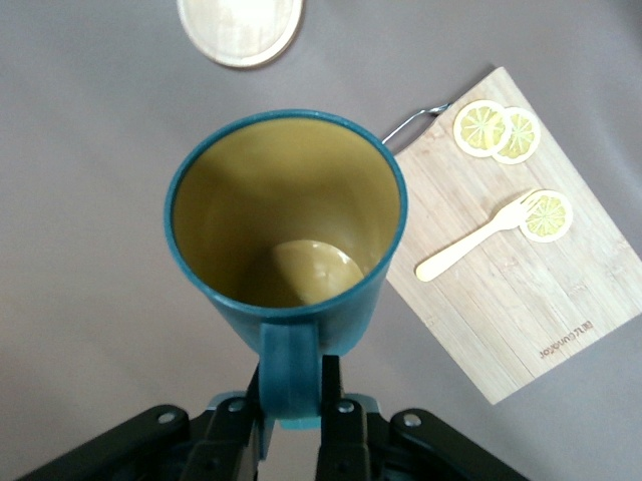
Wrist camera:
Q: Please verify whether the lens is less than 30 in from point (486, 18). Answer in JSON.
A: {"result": true}
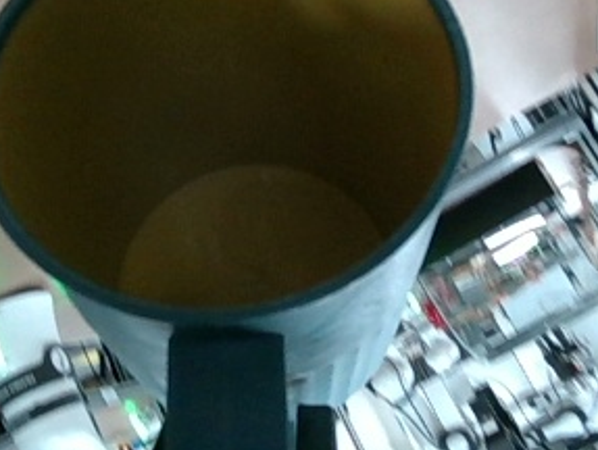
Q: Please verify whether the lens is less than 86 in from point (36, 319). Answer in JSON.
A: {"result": true}
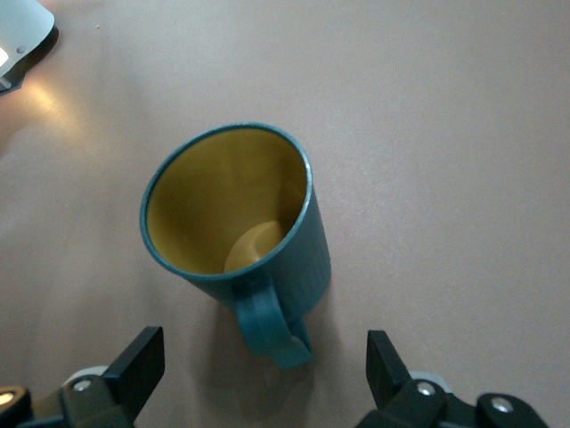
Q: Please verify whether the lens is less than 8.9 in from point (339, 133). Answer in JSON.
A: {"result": false}
